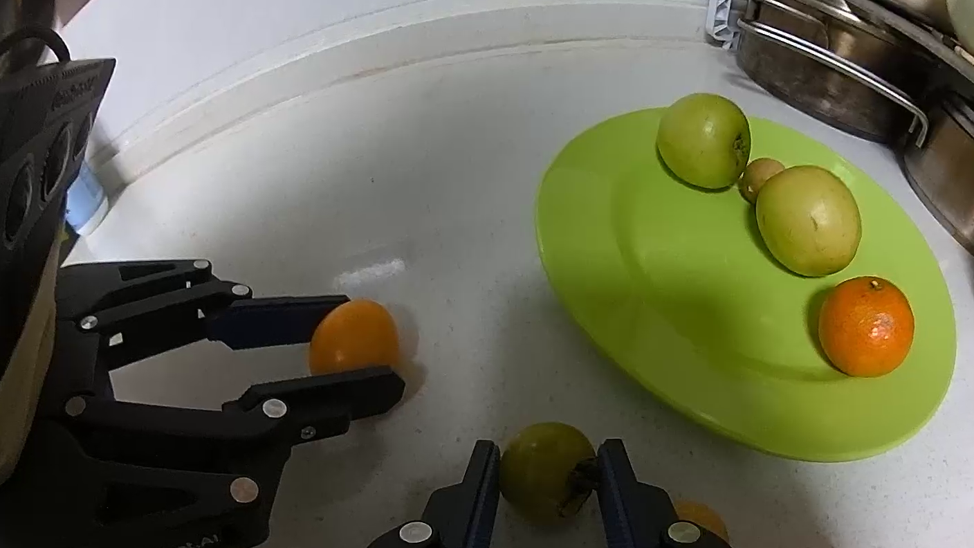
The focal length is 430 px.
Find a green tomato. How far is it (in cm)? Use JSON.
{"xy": [547, 468], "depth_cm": 10.7}
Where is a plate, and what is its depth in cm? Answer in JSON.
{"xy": [666, 271], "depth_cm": 17.4}
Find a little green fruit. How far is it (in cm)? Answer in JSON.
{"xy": [705, 131], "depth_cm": 17.5}
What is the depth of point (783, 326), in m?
0.16
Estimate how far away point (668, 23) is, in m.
0.35
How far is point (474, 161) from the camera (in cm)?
23.0
